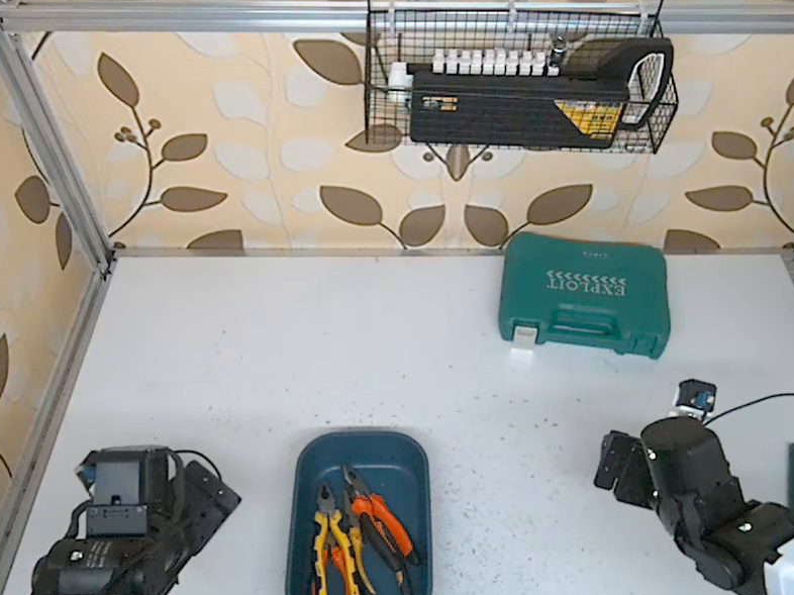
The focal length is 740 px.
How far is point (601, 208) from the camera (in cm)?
119.9
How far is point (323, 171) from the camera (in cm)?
114.1
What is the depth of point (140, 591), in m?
0.563
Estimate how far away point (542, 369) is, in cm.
109.4
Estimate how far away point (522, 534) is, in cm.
92.4
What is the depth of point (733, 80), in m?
1.023
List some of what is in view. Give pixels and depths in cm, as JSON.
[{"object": "large orange handled pliers", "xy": [379, 520], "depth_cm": 91.7}, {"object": "green plastic tool case", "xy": [554, 289], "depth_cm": 112.2}, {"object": "black yellow tool box", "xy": [582, 105], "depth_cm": 85.3}]
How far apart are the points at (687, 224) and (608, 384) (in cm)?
33.8
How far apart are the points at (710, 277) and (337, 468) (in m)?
0.683
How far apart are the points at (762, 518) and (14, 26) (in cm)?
101.9
